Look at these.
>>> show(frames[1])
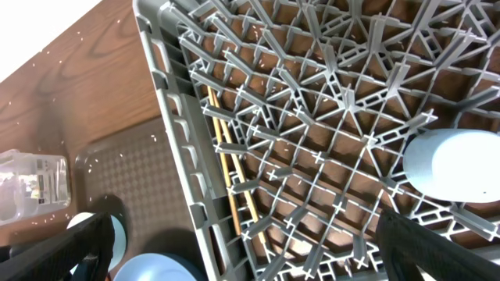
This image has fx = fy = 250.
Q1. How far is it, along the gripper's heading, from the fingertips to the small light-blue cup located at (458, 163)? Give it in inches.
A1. 4.1 in

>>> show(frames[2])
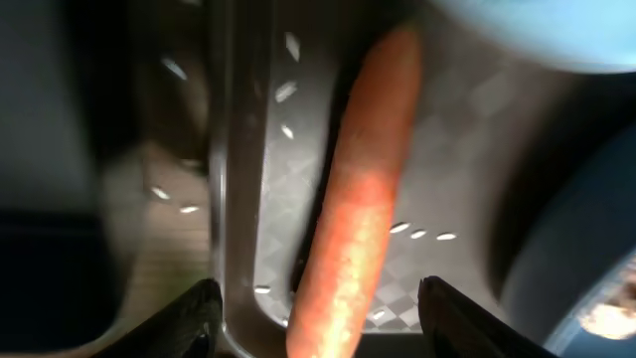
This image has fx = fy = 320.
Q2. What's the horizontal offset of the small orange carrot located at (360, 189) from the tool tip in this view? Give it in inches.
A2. Right by 0.5 in

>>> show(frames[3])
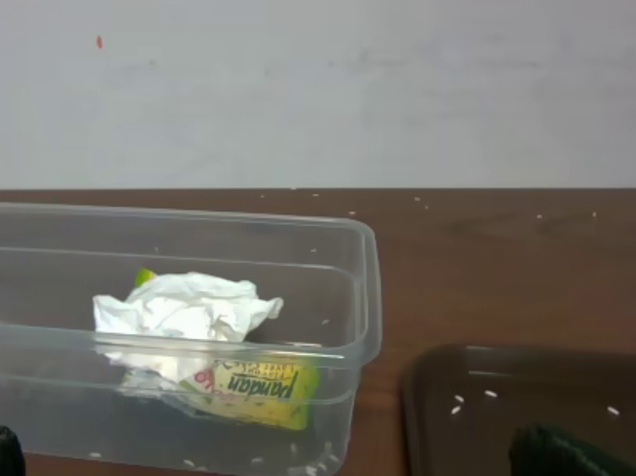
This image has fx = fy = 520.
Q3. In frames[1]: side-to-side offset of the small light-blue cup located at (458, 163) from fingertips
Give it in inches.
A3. Right by 6.6 in

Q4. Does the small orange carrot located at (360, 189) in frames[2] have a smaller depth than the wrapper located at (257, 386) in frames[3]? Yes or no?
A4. Yes

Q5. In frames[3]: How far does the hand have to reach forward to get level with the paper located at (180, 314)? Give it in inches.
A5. 8.0 in

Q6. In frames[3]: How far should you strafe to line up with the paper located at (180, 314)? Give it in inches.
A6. Left by 2.1 in

